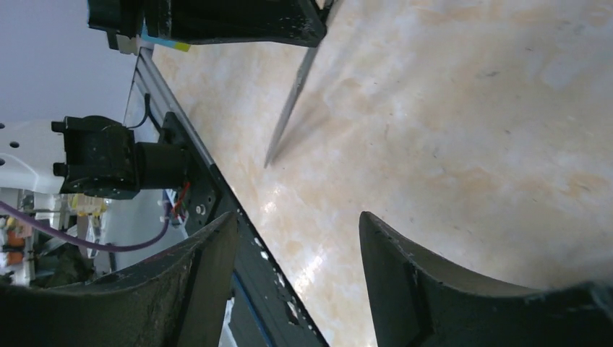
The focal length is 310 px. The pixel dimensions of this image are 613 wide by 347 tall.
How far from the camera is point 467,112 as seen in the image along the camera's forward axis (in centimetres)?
18.2

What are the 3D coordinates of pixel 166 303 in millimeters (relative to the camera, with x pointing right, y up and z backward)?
(-32, -29, -71)

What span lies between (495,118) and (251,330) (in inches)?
11.76

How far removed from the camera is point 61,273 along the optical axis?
243.4 centimetres

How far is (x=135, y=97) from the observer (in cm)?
61.6

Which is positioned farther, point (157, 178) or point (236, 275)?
point (157, 178)

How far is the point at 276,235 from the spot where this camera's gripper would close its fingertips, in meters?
0.167

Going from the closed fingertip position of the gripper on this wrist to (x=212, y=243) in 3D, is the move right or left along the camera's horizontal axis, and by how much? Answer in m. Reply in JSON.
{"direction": "left", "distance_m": 0.028}

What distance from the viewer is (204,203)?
39.4cm

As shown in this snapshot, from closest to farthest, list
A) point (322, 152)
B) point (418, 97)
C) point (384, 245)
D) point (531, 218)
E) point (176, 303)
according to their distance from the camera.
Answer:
1. point (176, 303)
2. point (384, 245)
3. point (531, 218)
4. point (418, 97)
5. point (322, 152)

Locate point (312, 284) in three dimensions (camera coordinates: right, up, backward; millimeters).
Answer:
(5, -95, -273)

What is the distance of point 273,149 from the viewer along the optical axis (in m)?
0.311

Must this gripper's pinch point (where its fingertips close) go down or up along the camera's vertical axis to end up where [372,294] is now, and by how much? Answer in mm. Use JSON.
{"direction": "down", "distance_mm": 26}

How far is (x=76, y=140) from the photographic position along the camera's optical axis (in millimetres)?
325

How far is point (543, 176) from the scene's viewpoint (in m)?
0.156

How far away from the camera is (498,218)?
171mm

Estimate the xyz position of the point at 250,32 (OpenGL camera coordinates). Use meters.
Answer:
(-0.029, 0.073, -0.159)

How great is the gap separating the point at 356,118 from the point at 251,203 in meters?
0.159

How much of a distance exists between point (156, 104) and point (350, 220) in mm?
446

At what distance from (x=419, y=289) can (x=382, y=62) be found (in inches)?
7.29

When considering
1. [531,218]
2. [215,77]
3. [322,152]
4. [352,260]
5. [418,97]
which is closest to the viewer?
[531,218]

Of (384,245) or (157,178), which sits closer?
(384,245)

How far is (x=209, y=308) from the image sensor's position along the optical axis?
103mm

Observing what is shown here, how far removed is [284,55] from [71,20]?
0.448 meters

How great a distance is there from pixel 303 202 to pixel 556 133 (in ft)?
0.609

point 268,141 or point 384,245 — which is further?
point 268,141

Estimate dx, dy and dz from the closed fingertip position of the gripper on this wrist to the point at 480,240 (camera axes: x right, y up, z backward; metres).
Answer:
(0.103, -0.017, -0.029)
